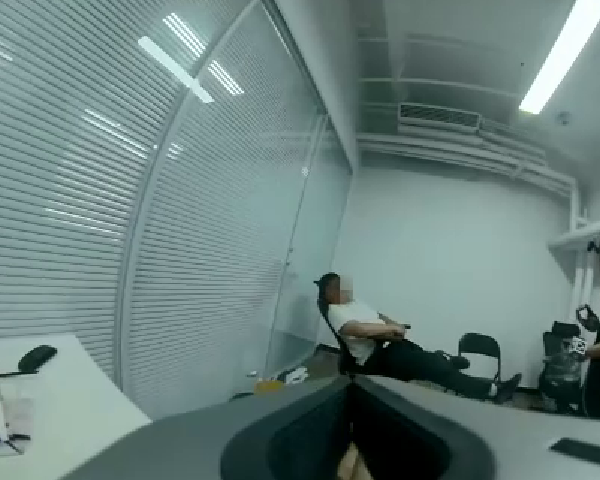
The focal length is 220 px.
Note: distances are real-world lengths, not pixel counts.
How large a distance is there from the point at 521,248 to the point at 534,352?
1268mm

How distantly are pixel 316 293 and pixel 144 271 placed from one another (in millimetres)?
1773

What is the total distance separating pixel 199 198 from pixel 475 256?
2.625 metres

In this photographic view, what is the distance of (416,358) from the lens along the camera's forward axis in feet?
4.031

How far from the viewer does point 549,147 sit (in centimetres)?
153.4

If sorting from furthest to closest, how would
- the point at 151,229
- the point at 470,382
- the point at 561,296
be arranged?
the point at 561,296, the point at 470,382, the point at 151,229

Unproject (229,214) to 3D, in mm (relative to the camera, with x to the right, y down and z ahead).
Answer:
(-330, -121, 1074)

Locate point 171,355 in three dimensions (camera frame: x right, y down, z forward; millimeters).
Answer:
(-553, 454, 836)

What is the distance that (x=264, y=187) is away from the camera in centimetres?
126.7

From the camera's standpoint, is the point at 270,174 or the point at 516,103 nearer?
the point at 270,174

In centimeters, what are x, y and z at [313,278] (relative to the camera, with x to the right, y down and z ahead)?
(12.3, 37.4, 214.9)

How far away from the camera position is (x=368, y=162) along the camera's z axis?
2.785m

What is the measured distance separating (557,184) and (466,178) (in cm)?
116.6

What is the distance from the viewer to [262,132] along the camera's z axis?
1.156 metres

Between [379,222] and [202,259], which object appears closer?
[202,259]

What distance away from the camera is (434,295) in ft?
6.951

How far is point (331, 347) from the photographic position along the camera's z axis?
101.79 inches

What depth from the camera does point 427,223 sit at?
7.637 ft

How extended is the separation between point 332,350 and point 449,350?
1407 mm

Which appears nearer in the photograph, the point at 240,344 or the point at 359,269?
the point at 240,344

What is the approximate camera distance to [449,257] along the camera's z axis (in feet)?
7.036

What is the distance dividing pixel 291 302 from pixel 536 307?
2748mm

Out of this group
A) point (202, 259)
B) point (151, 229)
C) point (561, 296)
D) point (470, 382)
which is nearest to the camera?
point (151, 229)
